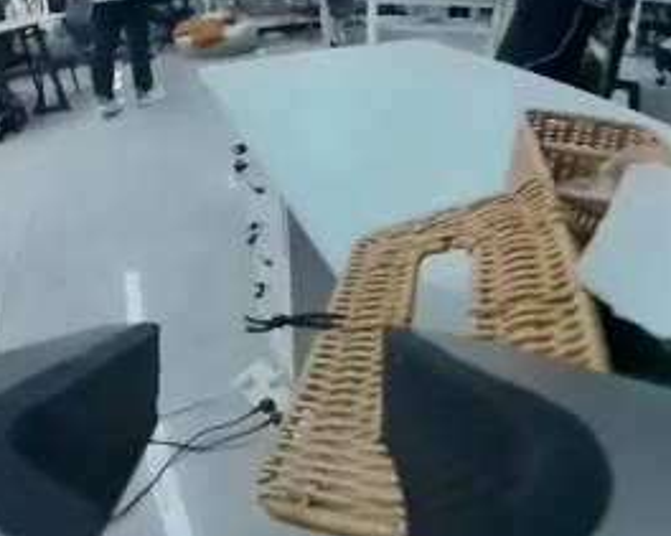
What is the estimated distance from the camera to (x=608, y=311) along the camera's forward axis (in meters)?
0.158

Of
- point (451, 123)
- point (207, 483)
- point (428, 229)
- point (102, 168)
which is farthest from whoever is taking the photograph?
point (102, 168)

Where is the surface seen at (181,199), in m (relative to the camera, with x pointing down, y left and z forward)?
(-0.279, 0.678, 1.605)

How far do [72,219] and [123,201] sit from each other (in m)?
0.241

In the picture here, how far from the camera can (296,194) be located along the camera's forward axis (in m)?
0.369

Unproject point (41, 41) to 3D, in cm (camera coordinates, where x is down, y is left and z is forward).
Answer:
(-150.1, 213.4, 193.7)

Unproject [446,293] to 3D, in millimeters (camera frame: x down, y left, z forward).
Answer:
(20, -80, 290)

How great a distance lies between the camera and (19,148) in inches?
73.66

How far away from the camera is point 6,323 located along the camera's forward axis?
1.046m

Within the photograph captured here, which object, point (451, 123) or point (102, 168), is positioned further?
point (102, 168)

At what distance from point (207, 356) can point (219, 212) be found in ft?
2.250

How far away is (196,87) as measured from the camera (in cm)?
265.6

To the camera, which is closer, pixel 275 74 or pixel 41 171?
pixel 275 74

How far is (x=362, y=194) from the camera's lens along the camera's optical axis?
375mm

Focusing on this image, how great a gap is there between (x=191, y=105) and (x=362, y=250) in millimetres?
2602

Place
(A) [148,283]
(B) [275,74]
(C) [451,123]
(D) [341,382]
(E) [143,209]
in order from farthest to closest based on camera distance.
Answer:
1. (E) [143,209]
2. (A) [148,283]
3. (B) [275,74]
4. (C) [451,123]
5. (D) [341,382]

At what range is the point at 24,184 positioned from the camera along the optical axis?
160.2 cm

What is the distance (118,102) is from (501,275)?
2.913m

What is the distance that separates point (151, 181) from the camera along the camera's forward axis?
169.6cm

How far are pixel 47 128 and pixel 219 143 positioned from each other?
4.458 ft

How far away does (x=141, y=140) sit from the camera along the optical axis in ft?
6.521

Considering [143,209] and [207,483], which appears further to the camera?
[143,209]

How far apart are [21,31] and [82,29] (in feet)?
1.645
